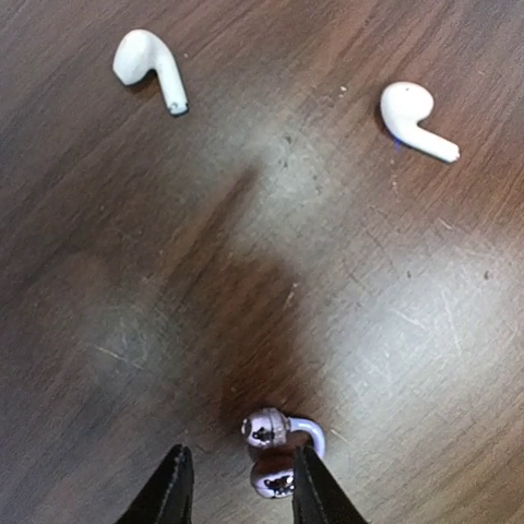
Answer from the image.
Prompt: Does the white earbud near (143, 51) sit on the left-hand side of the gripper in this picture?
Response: Yes

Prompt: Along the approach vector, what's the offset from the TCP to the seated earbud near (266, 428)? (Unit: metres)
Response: About 0.018 m

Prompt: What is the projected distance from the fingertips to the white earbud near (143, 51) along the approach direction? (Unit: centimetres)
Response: About 5.4 cm

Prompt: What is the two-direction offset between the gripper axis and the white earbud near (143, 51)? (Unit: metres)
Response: Left: 0.031 m, up: 0.109 m

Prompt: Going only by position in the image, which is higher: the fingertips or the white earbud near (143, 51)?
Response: The white earbud near (143, 51)

